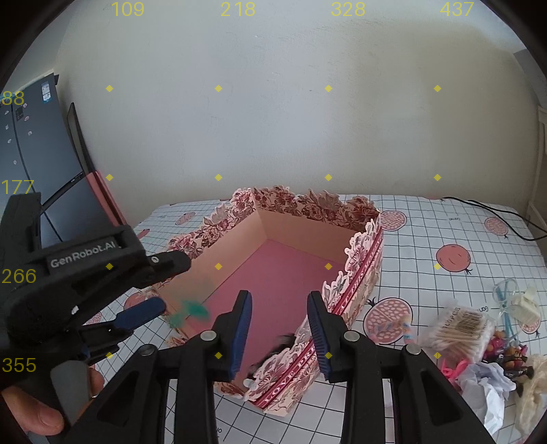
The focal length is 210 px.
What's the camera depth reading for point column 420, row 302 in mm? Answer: Point column 420, row 302 sits about 224 millimetres away.
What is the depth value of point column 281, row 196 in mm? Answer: It's about 317 millimetres away.
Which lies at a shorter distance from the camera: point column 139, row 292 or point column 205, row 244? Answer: Should be point column 205, row 244.
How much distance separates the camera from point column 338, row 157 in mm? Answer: Close to 478 millimetres.
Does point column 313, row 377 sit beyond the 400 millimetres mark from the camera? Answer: Nope
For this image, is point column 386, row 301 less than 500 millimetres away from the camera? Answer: Yep
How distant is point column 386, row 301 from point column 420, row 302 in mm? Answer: Somewhere around 50 millimetres.
